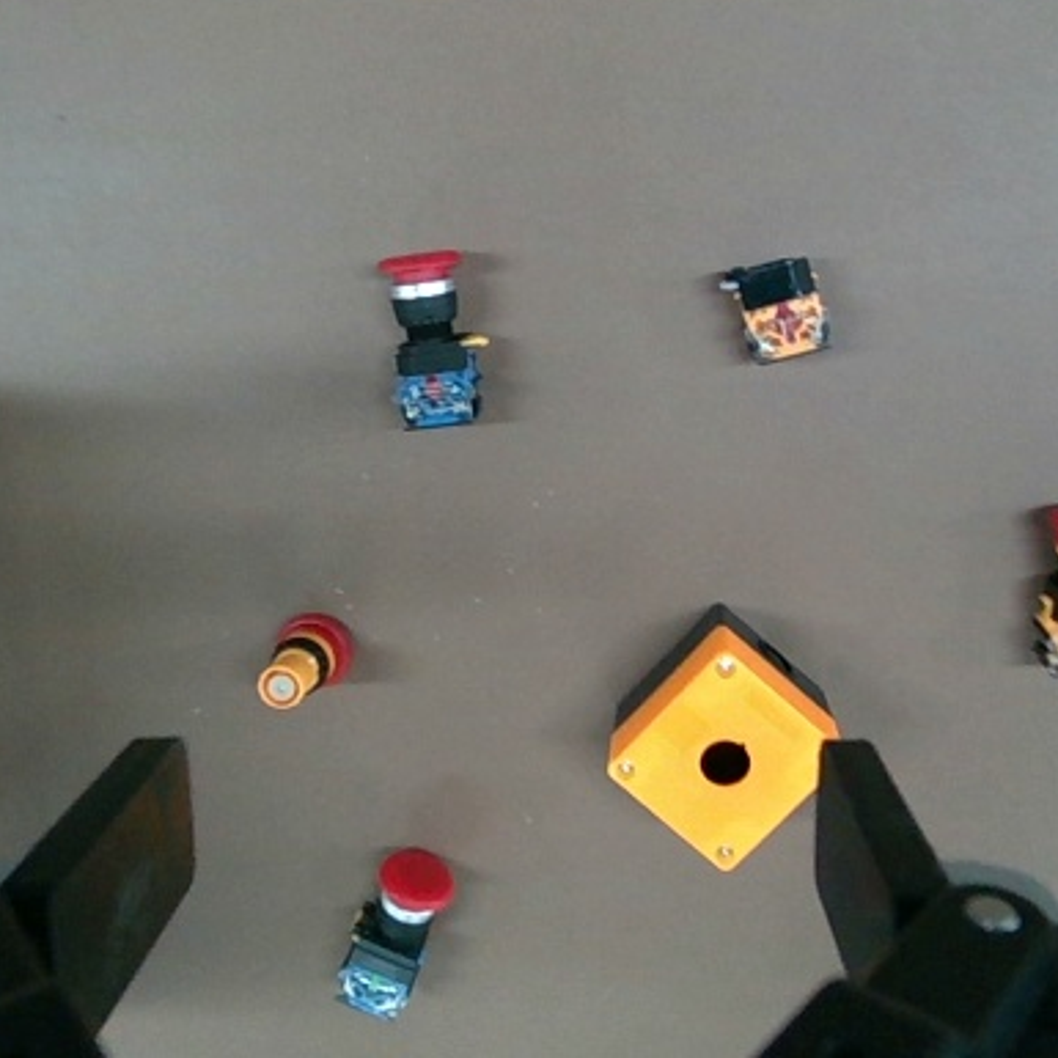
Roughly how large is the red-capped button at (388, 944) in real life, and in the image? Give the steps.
Real size ≈ 8.2 cm
Endpoints: (362, 1009), (428, 852)
Size in pixels = √((428 − 362)² + (1009 − 852)²) = 170 px
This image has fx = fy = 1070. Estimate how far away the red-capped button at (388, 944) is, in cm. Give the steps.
Distance = focal length × real size / size in pixels = 1070 × 8.2 / 170 = 51.6 cm
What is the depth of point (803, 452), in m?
0.496
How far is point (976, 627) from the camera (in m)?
0.503
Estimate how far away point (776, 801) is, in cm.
45.9
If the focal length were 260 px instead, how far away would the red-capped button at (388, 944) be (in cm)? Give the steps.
Distance = focal length × real size / size in pixels = 260 × 8.2 / 170 = 12.5 cm
